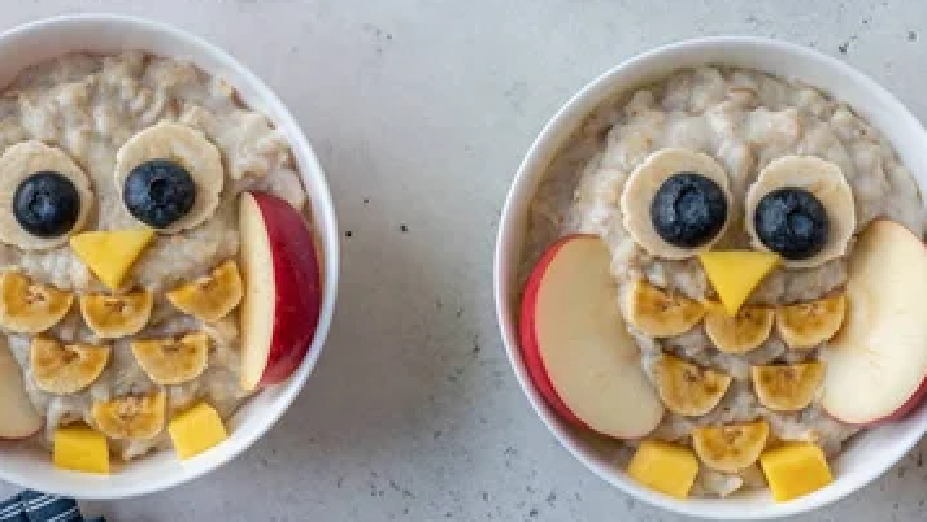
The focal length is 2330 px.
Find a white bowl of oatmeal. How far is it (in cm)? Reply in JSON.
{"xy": [84, 214], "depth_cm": 74.7}
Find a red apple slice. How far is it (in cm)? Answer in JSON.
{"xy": [886, 328], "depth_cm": 73.5}
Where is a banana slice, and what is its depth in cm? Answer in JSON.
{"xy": [185, 157], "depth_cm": 74.6}
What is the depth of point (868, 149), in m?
0.750
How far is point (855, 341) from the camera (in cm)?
74.2
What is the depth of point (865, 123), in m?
0.761
